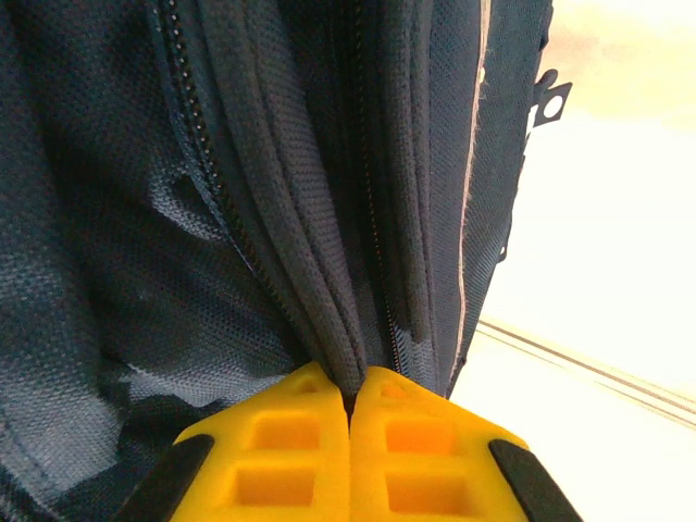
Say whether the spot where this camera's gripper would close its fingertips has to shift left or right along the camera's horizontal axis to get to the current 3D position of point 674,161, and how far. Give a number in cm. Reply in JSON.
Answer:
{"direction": "right", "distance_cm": 34.1}

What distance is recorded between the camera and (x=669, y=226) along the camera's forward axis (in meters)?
0.493

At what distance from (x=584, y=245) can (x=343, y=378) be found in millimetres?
604

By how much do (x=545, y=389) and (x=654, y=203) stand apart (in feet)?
1.409

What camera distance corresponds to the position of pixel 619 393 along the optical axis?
75.1cm

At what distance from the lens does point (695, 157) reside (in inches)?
16.70

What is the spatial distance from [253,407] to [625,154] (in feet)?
1.727

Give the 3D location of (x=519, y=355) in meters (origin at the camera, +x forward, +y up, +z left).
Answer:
(0.837, -0.190, -0.341)

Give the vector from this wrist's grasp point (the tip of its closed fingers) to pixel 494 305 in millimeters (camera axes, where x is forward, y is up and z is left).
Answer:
(726, -59, -285)

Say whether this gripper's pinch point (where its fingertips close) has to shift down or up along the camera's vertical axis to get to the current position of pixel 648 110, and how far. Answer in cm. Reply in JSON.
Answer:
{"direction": "up", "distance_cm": 17.7}

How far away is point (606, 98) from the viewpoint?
0.433 meters

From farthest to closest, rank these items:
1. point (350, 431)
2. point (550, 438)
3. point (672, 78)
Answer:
1. point (550, 438)
2. point (672, 78)
3. point (350, 431)

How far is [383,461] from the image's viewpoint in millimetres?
58

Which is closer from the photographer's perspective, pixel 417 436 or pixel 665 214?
pixel 417 436

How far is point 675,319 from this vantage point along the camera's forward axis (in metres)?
0.586

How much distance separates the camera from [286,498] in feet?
0.198

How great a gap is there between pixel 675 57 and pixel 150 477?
0.498 m

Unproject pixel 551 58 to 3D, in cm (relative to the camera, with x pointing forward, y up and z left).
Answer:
(43.6, 20.8, -21.2)

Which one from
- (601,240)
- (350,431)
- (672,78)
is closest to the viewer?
(350,431)

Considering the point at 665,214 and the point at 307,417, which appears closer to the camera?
the point at 307,417

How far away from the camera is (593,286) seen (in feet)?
2.079

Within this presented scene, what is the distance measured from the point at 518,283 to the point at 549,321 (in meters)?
0.099

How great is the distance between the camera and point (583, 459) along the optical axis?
2.303 feet

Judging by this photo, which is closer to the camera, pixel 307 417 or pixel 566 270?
pixel 307 417

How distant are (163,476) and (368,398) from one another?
3.5 cm

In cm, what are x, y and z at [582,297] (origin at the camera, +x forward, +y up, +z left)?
(66.5, -6.0, -37.1)

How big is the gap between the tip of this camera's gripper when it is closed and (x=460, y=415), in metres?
0.031
